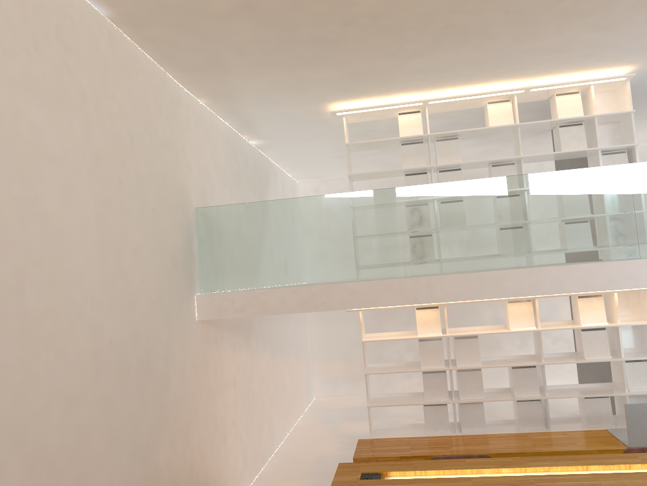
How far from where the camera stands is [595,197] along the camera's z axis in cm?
450

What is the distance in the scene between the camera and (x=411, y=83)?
5361 mm

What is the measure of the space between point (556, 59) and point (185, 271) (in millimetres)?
3776

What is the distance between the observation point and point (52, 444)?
110 inches

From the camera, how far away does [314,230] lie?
15.8ft

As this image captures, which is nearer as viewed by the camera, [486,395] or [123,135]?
[123,135]

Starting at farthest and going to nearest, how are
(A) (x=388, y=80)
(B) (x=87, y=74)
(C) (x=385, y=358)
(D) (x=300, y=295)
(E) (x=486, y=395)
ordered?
1. (C) (x=385, y=358)
2. (E) (x=486, y=395)
3. (A) (x=388, y=80)
4. (D) (x=300, y=295)
5. (B) (x=87, y=74)

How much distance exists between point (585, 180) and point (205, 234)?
127 inches

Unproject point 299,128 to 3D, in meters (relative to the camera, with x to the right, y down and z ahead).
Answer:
(-0.28, -1.35, 6.65)

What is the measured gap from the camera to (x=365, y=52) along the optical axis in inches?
180

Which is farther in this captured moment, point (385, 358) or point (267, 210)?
point (385, 358)

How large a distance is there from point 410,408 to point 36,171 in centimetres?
707

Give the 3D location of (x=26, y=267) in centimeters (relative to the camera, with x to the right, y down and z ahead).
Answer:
(-144, 12, 273)

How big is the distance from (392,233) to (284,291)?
3.37ft

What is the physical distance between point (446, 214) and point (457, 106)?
1824 mm

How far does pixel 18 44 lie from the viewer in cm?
281

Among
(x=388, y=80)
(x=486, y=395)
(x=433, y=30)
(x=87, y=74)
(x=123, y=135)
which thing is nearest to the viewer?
(x=87, y=74)

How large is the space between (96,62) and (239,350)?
332 centimetres

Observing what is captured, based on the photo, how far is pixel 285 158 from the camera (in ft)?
26.8

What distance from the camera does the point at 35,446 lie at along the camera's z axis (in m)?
2.68

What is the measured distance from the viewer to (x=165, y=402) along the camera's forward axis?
13.4 feet

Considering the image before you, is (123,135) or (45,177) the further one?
(123,135)

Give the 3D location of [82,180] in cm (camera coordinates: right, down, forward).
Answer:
(-141, -36, 327)
